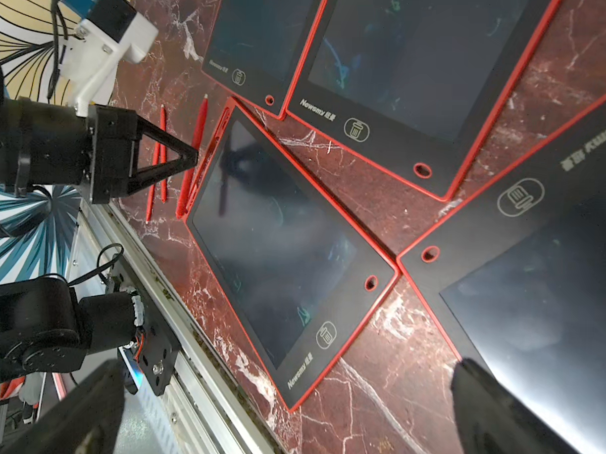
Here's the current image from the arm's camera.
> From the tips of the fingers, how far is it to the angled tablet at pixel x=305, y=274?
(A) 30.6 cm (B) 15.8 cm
(B)
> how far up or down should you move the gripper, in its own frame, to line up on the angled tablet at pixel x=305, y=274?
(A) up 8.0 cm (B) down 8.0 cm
(B)
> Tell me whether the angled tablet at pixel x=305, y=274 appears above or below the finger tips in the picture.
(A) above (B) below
(A)
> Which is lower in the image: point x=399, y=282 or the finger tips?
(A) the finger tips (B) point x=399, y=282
(A)
